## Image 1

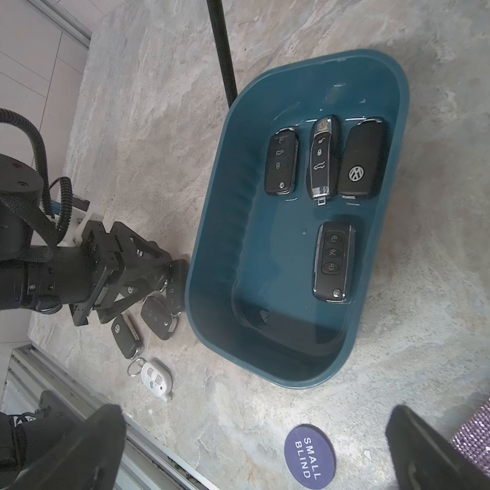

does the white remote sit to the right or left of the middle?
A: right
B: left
B: left
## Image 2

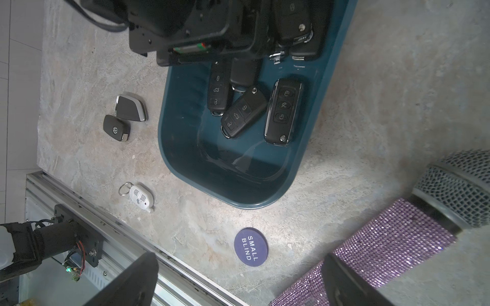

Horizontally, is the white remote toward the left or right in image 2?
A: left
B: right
A: left
